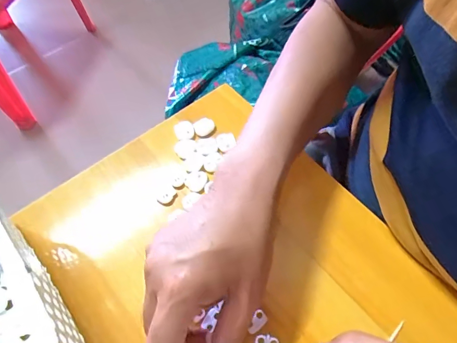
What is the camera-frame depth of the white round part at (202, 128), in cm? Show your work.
Opposite edges: (193, 127), (215, 127)
Real size across the view ≈ 2.4 cm
Size in pixels = 215 − 193 = 22 px
Focal length ≈ 360 px
Depth = focal length × real size ÷ size in pixels = 360 × 2.4 ÷ 22 = 39.3 cm
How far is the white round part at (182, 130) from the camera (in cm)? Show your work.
Opposite edges: (173, 130), (194, 130)
Real size across the view ≈ 2.2 cm
Size in pixels = 194 − 173 = 21 px
Depth = focal length × real size ÷ size in pixels = 360 × 2.2 ÷ 21 = 37.7 cm
